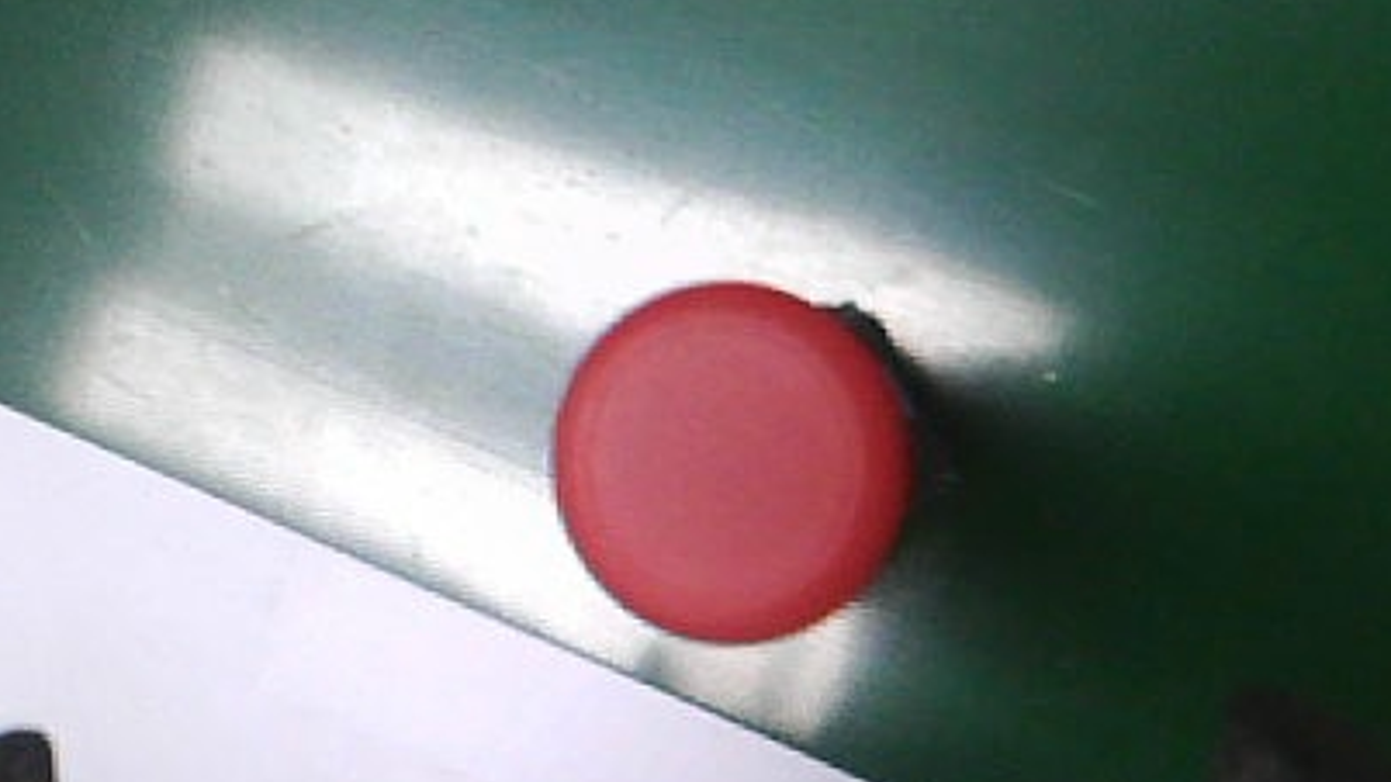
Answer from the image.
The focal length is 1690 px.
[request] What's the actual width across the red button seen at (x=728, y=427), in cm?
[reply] 3.3 cm.
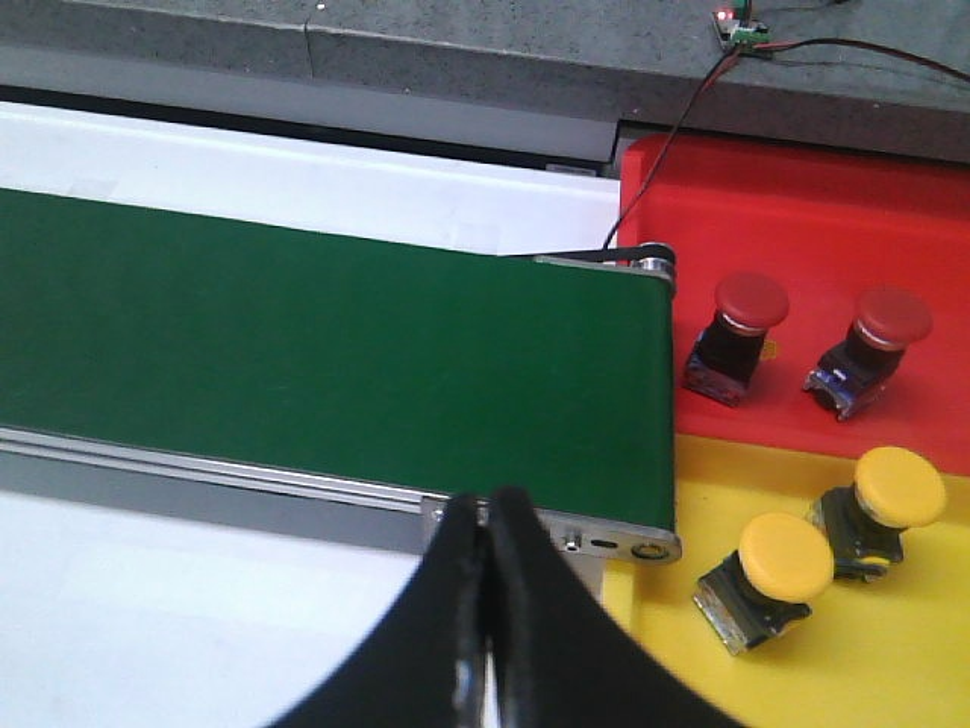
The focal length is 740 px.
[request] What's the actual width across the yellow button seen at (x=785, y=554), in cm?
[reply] 3.7 cm.
